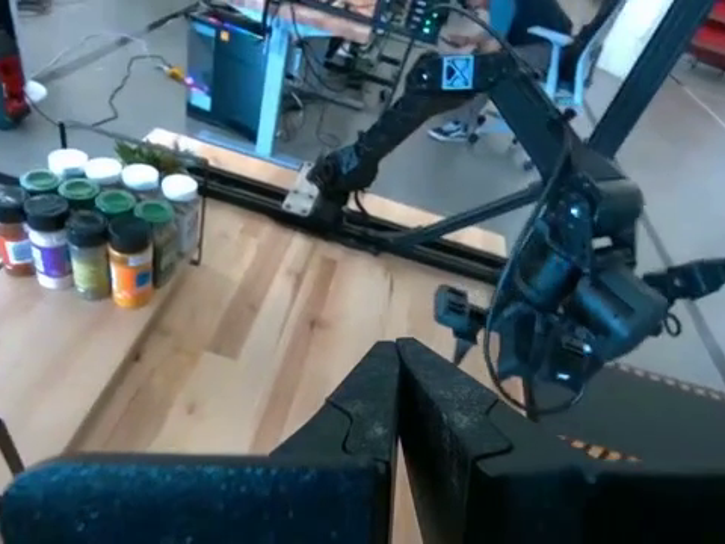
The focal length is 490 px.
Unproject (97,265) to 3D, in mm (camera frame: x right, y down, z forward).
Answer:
(-310, -8, 557)

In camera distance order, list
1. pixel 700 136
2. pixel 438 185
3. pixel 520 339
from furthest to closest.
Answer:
pixel 700 136 → pixel 438 185 → pixel 520 339

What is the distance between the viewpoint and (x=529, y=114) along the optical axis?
514mm

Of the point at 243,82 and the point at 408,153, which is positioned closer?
the point at 243,82

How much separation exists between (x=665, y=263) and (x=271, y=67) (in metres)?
2.35

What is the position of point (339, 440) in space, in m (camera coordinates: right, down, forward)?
(-0.003, 0.021, 0.062)

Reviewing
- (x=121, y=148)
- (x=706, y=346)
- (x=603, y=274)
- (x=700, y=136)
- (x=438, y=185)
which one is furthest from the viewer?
(x=700, y=136)

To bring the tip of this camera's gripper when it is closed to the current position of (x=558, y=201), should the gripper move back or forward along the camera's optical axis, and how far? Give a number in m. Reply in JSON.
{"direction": "forward", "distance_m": 0.361}

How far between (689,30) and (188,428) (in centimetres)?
77.5

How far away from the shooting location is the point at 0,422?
329 mm

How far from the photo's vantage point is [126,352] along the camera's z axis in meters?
0.55

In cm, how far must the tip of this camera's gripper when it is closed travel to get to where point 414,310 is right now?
69.5

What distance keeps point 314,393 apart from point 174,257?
0.842 feet

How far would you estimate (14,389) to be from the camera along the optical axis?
48.0 centimetres

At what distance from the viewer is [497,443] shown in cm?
6.2

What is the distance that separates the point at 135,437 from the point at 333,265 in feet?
1.35

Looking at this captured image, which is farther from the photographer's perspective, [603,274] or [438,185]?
[438,185]

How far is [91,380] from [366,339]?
1.195 feet

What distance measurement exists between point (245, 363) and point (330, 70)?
3288 millimetres

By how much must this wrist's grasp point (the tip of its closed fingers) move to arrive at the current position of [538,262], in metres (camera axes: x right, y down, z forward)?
(0.169, -0.030, 0.385)

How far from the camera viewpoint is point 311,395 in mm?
626

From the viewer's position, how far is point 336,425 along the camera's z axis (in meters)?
0.07

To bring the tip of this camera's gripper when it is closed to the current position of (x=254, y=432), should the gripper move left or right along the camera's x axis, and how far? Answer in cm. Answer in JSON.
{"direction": "left", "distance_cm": 13.3}

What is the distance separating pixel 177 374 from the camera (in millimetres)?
594

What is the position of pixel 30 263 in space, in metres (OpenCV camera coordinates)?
(-0.404, -0.010, 0.577)

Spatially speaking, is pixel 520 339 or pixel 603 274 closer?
pixel 603 274

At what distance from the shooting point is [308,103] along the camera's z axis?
316.2 cm
